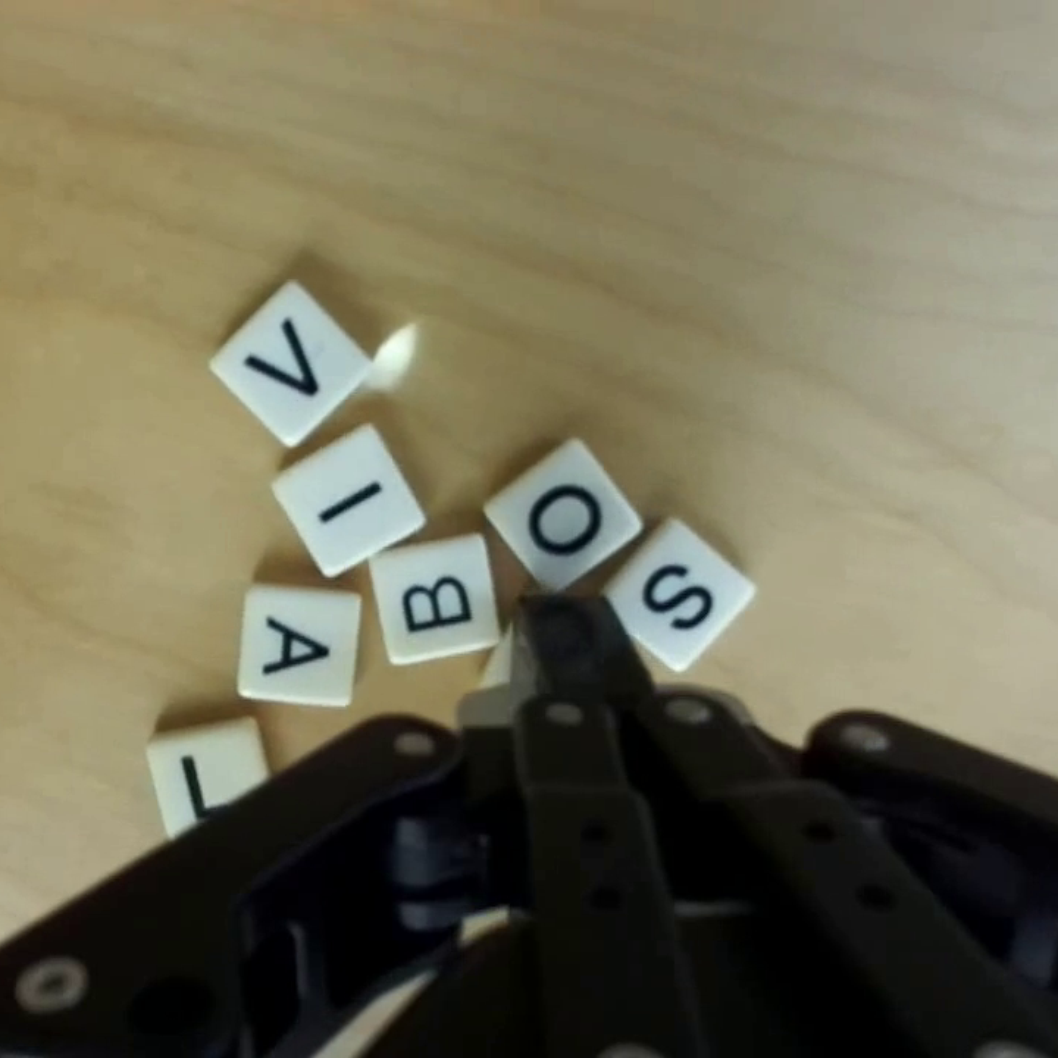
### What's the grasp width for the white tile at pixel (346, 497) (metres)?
0.019 m

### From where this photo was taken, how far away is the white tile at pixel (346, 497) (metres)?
0.169 m

